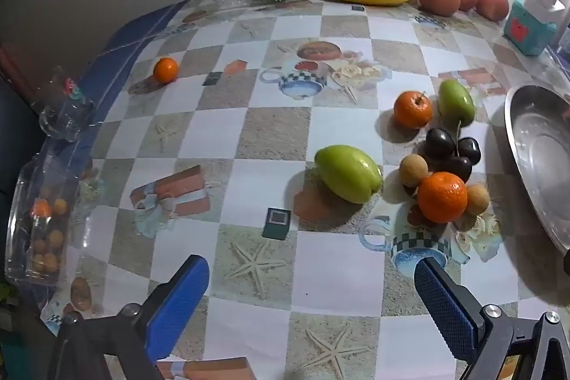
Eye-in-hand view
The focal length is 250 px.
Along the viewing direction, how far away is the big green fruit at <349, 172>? 17.0 centimeters
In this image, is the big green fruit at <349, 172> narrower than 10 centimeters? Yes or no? Yes
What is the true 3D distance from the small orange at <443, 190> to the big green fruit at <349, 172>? 7.0 centimeters
